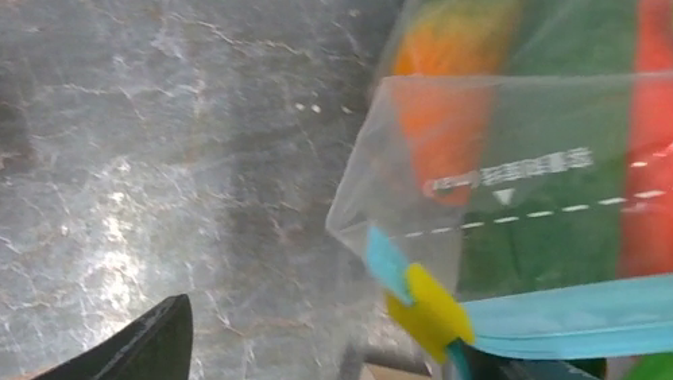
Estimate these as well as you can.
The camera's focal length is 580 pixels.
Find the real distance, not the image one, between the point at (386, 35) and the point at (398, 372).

0.153 m.

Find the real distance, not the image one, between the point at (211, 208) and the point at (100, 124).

0.059 m.

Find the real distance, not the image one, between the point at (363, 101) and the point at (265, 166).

0.053 m.

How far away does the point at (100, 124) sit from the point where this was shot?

0.249 m.

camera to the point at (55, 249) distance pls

0.249 m.

